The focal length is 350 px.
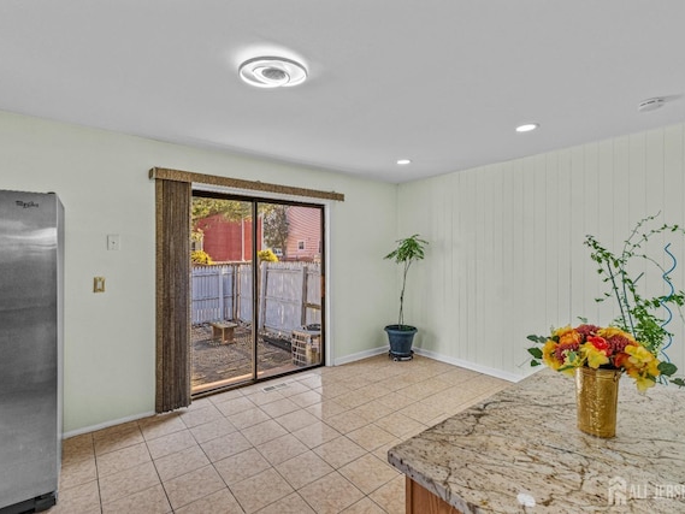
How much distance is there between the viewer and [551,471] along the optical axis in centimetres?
100

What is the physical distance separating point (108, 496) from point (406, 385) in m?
2.60

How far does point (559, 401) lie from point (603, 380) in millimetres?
376

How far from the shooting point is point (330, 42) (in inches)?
66.1

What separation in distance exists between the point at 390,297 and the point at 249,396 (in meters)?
2.36

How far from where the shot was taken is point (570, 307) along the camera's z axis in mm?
3351

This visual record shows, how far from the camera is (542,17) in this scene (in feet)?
4.89

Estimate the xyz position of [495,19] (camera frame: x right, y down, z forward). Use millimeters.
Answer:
(660, -1022, 1509)

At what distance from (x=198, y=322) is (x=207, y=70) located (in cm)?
242

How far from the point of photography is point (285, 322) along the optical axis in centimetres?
419

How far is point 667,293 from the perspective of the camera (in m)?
2.79

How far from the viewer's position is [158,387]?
10.2 ft

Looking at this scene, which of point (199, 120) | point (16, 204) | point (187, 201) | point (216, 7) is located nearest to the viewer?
point (216, 7)

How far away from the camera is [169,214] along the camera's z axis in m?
3.12

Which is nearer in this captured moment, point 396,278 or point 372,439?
point 372,439

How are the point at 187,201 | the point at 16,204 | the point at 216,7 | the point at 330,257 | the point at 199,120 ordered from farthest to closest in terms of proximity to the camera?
1. the point at 330,257
2. the point at 187,201
3. the point at 199,120
4. the point at 16,204
5. the point at 216,7

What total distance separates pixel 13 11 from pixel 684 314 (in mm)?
4477

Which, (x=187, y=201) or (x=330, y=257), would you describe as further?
(x=330, y=257)

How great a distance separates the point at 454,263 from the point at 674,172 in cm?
216

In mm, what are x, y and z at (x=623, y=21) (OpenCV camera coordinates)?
(1219, -1024, 1507)

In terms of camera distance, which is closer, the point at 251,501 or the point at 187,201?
the point at 251,501

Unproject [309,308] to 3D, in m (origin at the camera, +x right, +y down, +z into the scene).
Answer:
(-0.40, 0.64, 4.38)

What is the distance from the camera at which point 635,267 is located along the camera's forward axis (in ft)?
9.74
